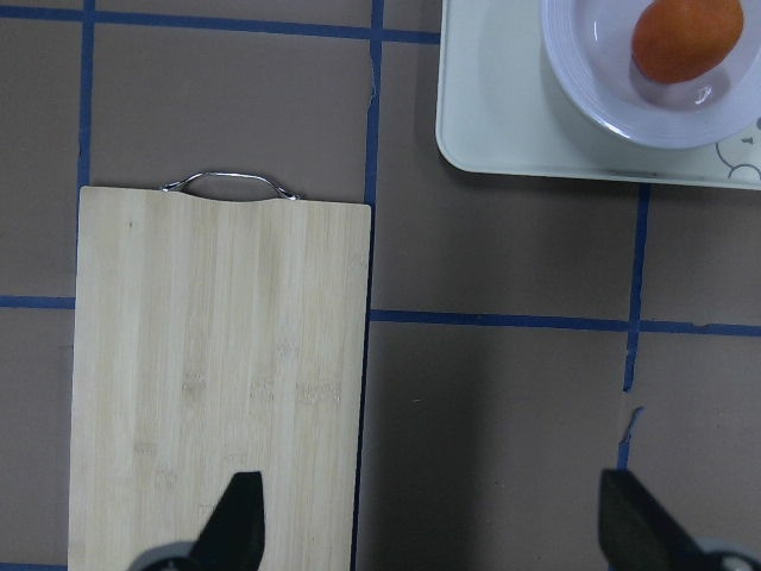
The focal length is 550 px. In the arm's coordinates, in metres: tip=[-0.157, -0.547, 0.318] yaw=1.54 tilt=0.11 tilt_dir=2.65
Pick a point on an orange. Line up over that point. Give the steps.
Orange: at (689, 36)
Going straight down, the gripper lands at: (382, 349)
Offset right in the picture ≈ 0.224 m
Offset up in the picture ≈ 0.233 m
Picture right, in the arm's axes = (cos(yaw), sin(yaw)) = (cos(1.54), sin(1.54)) = (0.031, 1.000)
Picture up, in the arm's axes = (-sin(yaw), cos(yaw)) = (-1.000, 0.031)
Move = offset right × picture right + offset up × picture up = 0.224 × (0.031, 1.000) + 0.233 × (-1.000, 0.031) = (-0.226, 0.231) m
New position = tip + move = (-0.157, -0.547) + (-0.226, 0.231) = (-0.383, -0.316) m
Length of the move = √((-0.226)² + 0.231²) = 0.323 m
Lined up already (within 0.02 m)? 0.323 ≥ 0.02, so no
